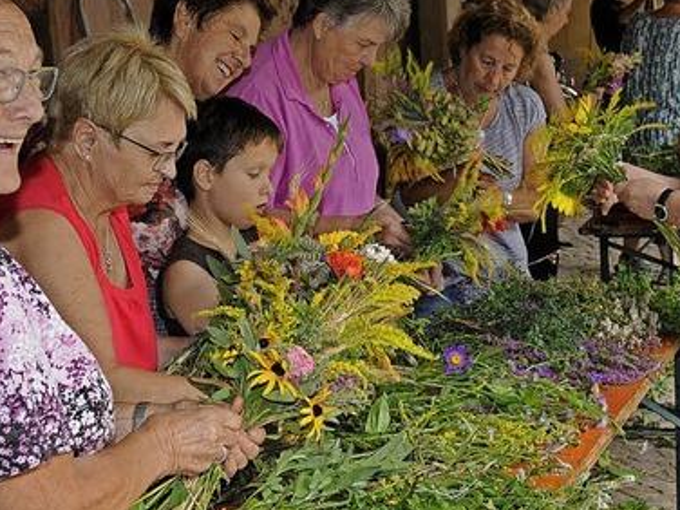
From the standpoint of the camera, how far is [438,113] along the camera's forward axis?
410 cm

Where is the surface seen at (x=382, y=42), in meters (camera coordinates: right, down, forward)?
(0.13, -0.67, 3.90)

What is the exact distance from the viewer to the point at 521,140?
481cm

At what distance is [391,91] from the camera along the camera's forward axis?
434cm

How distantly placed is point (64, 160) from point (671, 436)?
167 inches

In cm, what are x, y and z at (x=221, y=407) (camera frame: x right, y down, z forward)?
(-21, 28, 223)

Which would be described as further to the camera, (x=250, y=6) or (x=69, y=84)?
(x=250, y=6)

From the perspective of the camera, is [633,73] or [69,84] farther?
[633,73]

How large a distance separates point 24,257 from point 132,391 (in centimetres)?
33

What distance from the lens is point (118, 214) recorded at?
8.95 ft

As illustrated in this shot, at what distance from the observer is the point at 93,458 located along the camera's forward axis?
1.83 metres

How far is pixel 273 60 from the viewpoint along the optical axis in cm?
390

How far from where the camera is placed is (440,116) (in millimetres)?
4089

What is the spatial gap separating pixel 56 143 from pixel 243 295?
500mm

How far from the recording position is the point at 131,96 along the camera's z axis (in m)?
2.53

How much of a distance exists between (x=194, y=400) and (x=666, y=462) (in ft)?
12.5

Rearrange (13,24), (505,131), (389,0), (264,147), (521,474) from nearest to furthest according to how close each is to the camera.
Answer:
(13,24) → (521,474) → (264,147) → (389,0) → (505,131)

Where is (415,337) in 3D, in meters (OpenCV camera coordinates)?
(0.21, 0.23, 3.39)

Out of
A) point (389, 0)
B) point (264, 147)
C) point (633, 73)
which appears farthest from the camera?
point (633, 73)

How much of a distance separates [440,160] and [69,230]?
1.89 m

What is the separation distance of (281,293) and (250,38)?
4.63 feet

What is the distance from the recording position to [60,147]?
8.33ft

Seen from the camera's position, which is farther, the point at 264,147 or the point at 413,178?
the point at 413,178
